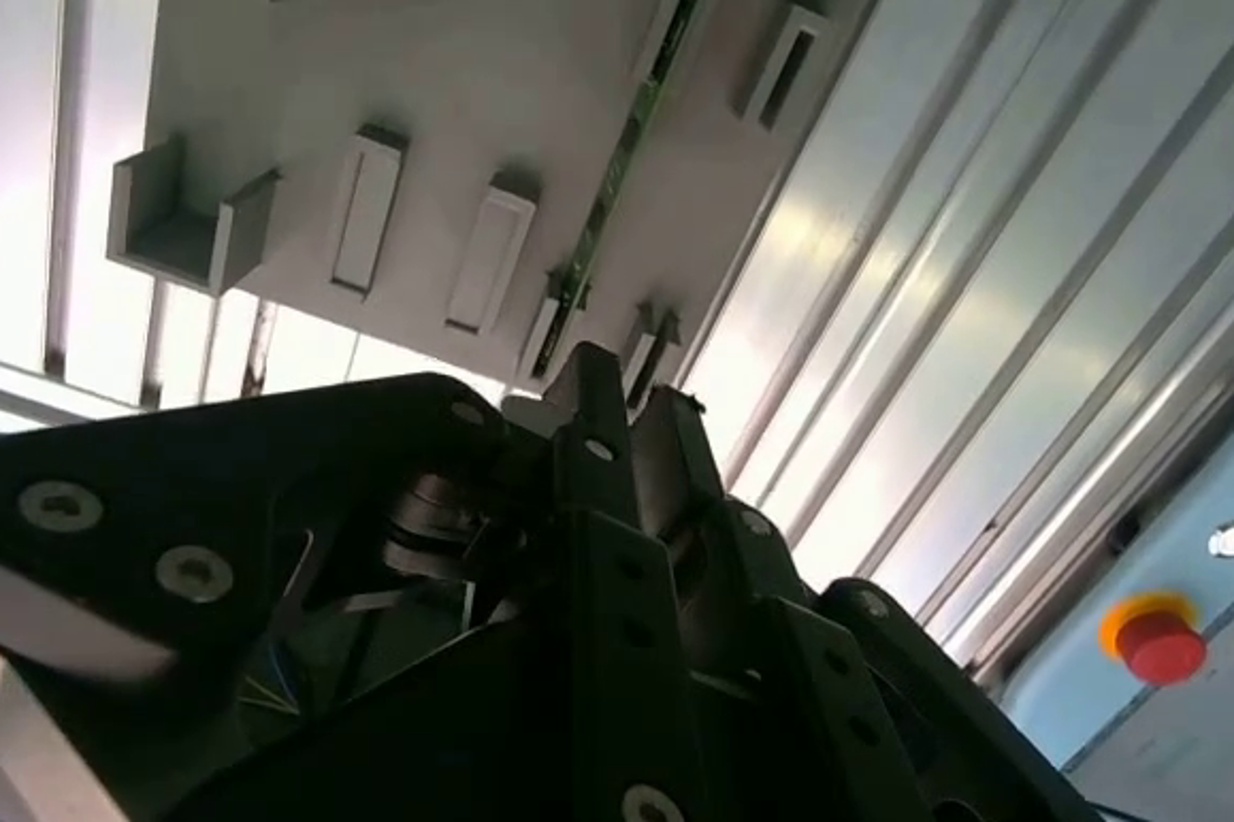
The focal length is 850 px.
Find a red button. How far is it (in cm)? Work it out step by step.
Position in the image: (1162, 650)
Endpoints: (1135, 674), (1186, 623)
Size in pixels = sqrt((1186 - 1135)^2 + (674 - 623)^2) = 72 px
Real size: about 2.8 cm
Distance = focal length * real size / size in pixels = 850 * 2.8 / 72 = 33.1 cm
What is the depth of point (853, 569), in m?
0.38
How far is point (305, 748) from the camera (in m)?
0.07
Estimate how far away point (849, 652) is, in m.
0.10
